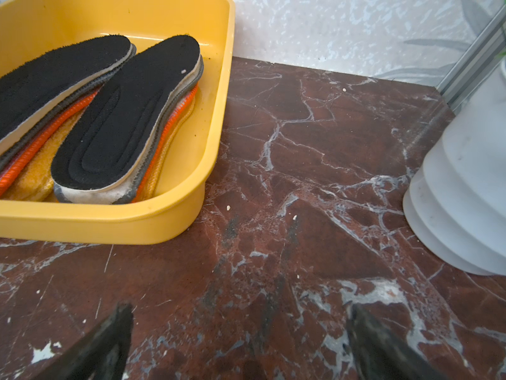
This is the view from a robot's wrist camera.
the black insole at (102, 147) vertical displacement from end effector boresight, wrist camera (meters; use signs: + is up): 0.04
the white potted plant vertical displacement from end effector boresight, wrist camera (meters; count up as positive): 0.02
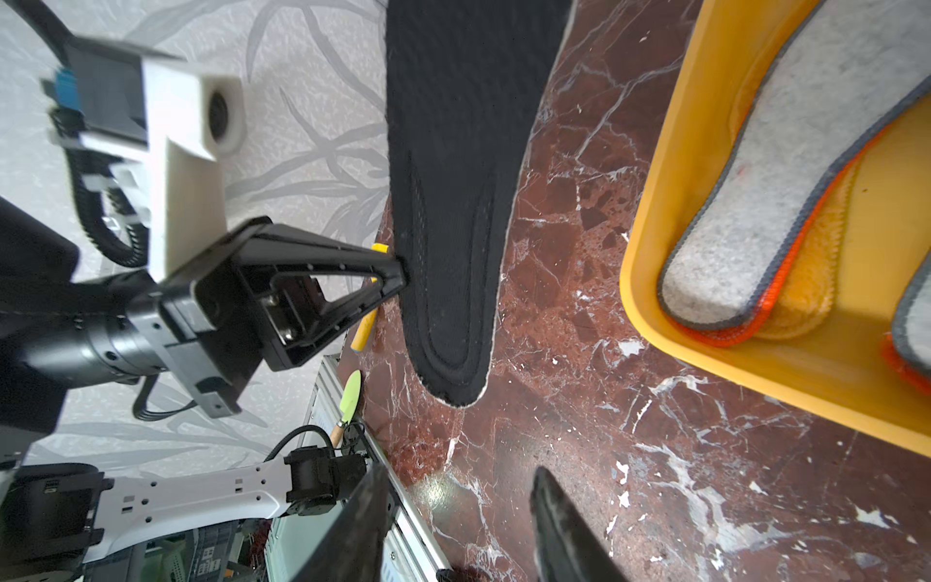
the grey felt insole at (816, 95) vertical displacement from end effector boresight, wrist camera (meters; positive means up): 0.10
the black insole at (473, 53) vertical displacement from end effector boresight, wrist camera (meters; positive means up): 0.11
